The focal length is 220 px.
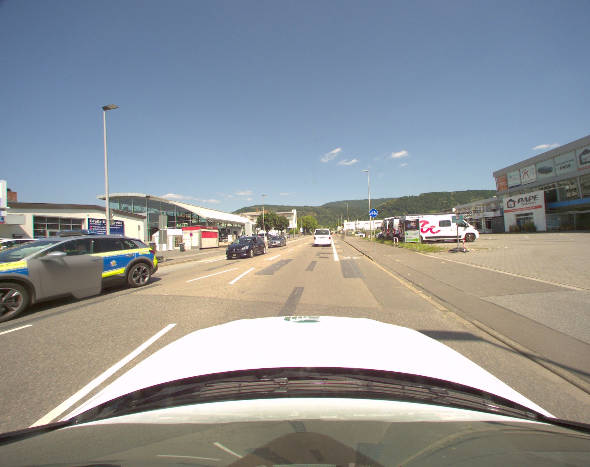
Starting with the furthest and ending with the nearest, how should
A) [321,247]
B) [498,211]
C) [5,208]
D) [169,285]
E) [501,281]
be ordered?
1. [498,211]
2. [321,247]
3. [5,208]
4. [169,285]
5. [501,281]

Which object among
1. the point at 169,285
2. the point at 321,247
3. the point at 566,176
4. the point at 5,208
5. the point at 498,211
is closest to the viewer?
the point at 169,285

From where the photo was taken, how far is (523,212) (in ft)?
110

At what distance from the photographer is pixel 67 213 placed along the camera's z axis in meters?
22.3

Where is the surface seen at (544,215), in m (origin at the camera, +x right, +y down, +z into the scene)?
(33.30, -2.21, 29.92)

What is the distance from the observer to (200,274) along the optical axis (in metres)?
8.95

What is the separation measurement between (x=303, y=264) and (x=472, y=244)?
41.0 ft

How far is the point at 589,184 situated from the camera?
30.8 meters

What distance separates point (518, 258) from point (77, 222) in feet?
123

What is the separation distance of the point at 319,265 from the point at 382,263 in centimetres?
305

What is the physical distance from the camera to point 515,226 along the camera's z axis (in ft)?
112

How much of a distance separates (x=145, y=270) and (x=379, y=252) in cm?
1317

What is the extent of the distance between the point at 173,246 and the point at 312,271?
24.8 metres

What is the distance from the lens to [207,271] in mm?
9539

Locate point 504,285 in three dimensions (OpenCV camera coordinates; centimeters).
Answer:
(506, 130, 543)

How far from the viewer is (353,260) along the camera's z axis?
12238 mm

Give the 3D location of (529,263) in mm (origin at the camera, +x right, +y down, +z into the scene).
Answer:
(7862, 1068, 7532)

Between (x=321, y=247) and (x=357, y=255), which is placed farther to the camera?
(x=321, y=247)

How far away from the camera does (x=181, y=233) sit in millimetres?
26556

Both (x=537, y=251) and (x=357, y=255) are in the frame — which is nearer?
(x=537, y=251)

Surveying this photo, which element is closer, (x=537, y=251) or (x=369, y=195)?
(x=537, y=251)

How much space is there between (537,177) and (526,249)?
32483 mm

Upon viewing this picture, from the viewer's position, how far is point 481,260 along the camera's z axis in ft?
29.7
